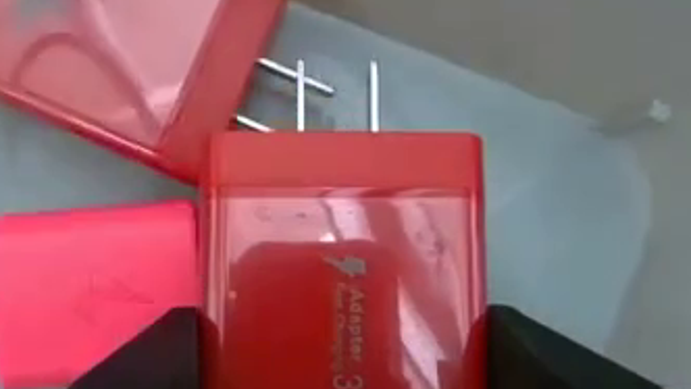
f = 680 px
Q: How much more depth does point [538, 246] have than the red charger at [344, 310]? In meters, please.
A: around 0.06 m
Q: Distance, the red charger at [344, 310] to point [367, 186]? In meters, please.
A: around 0.02 m
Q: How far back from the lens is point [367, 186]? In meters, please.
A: around 0.10 m
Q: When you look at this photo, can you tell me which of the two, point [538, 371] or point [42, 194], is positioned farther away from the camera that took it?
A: point [42, 194]
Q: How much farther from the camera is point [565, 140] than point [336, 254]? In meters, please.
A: around 0.06 m
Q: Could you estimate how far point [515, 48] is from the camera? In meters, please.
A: around 0.15 m
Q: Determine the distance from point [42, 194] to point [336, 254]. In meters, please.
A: around 0.08 m
